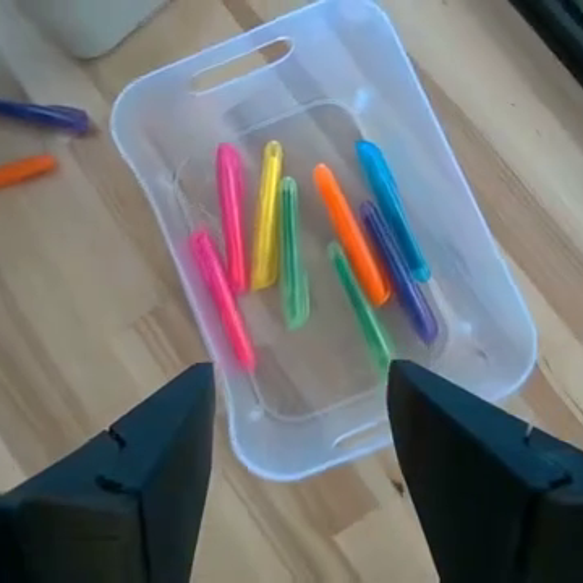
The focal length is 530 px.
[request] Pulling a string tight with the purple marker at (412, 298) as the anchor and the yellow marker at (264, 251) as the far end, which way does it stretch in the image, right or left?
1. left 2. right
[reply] 1.
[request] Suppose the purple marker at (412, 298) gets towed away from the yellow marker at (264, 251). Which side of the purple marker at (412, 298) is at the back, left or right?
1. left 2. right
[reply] 1.
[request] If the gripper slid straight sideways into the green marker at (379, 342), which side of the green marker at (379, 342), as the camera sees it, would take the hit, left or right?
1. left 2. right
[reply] 1.
